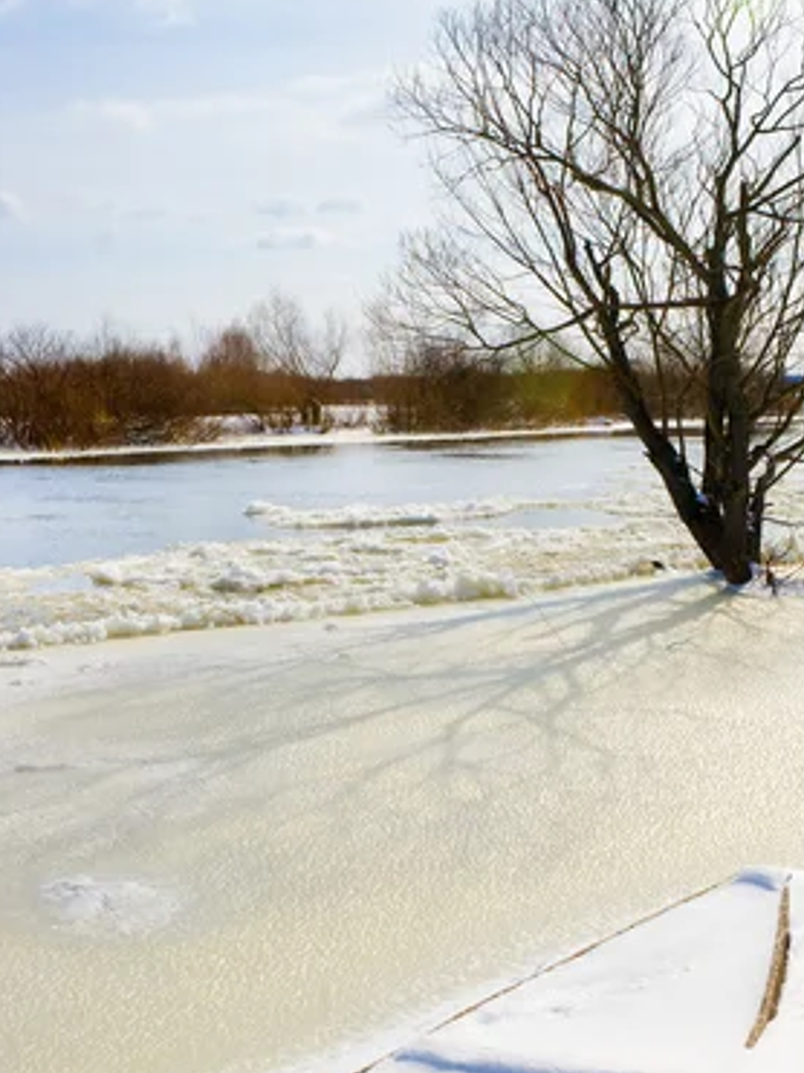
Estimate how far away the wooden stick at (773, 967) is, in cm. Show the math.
Edge pixels: (788, 881), (750, 1049)
Physical size ≈ 38.0 cm
Size in pixels = √((788 − 750)² + (1049 − 881)²) = 172 px
Focal length ≈ 1230 px
Distance from the camera = focal length × physical size ÷ size in pixels = 1230 × 38.0 ÷ 172 = 271.7 cm
